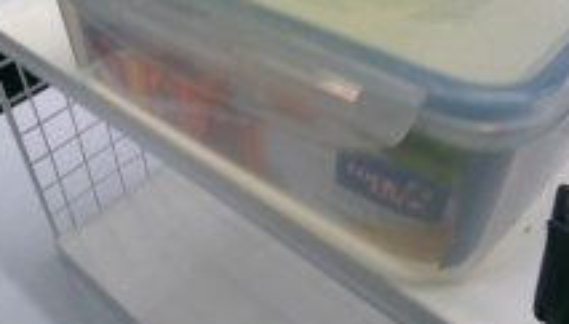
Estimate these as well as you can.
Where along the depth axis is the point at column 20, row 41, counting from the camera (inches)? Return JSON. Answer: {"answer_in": 10.8}
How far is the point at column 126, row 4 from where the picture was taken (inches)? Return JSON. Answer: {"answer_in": 7.0}
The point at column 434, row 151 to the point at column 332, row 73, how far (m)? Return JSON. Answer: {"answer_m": 0.029}
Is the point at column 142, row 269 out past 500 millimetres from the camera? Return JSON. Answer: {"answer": false}
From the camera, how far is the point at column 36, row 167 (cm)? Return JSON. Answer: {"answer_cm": 50.0}
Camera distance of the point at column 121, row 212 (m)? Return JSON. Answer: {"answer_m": 0.441}
